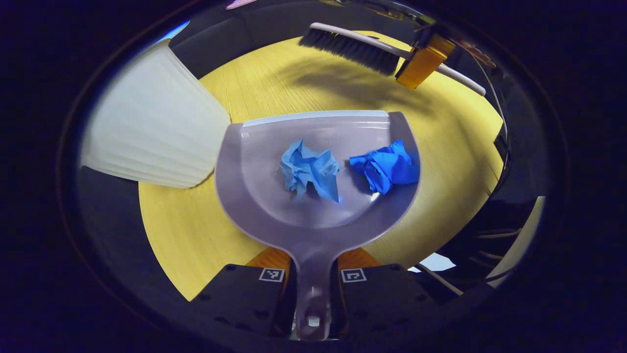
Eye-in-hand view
### Could you estimate how far the surface at (279,261) is from the camera?
A. 17.8 cm
B. 9.3 cm
B

### Guess how far the surface at (386,276) is from the lens.
A. 9.8 cm
B. 6.4 cm
B

### Which one is more in the foreground, the surface at (230,274) or the surface at (359,177)?
A. the surface at (359,177)
B. the surface at (230,274)
B

### How far is the surface at (355,273) from the surface at (359,177)?
A. 5.0 cm
B. 9.7 cm
C. 2.6 cm
D. 1.4 cm
B

### Is the surface at (355,273) less than 3.3 cm away from where the picture was taken?
A. Yes
B. No
B

### What's the distance from my viewpoint to the surface at (246,277)?
A. 10.2 cm
B. 6.6 cm
C. 4.2 cm
B

### If you measured straight from the surface at (230,274) to the surface at (246,277) with a ruler, what would you get?
1.0 cm

### I want to know how far the surface at (269,289) is from the camera.
A. 5.8 cm
B. 3.2 cm
A

